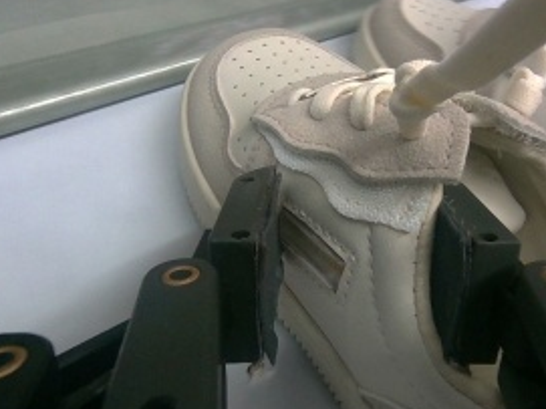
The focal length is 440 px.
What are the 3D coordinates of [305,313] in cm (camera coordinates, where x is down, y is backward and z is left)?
(2.5, -10.3, -0.8)

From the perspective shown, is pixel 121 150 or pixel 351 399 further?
pixel 121 150

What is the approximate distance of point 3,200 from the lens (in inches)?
5.48

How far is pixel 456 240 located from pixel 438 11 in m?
0.141

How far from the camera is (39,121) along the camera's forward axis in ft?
0.509

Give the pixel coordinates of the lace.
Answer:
(522,19)

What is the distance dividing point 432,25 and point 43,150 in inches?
6.05

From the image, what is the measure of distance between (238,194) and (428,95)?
0.140 feet

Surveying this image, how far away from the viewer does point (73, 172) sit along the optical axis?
5.85 inches

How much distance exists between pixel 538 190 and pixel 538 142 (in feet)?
0.042

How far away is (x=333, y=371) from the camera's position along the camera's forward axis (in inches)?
3.84

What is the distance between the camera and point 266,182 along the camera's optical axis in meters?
0.095

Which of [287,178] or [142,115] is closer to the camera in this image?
[287,178]

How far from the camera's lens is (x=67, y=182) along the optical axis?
0.480 feet

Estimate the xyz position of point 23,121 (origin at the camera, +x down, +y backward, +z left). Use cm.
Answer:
(-2.8, -15.2, 8.4)

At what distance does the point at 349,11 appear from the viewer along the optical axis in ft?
0.740

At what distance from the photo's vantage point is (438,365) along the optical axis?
0.251ft
